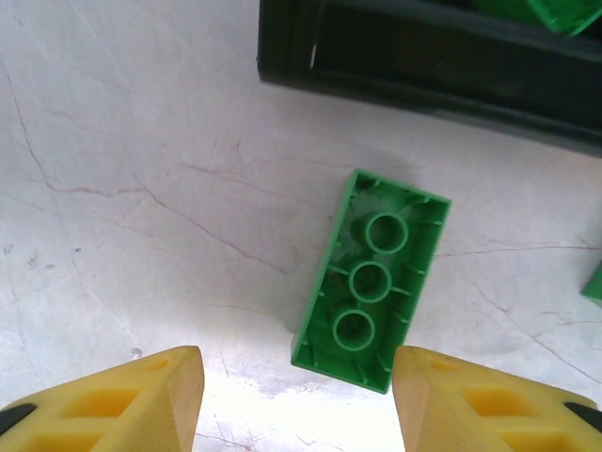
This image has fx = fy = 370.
Is the closest approach of the TCP's axis to the green brick at x=389, y=223 within 20mm?
Answer:
No
How far must you still advance to be level with the green brick at x=389, y=223?
Answer:
44mm
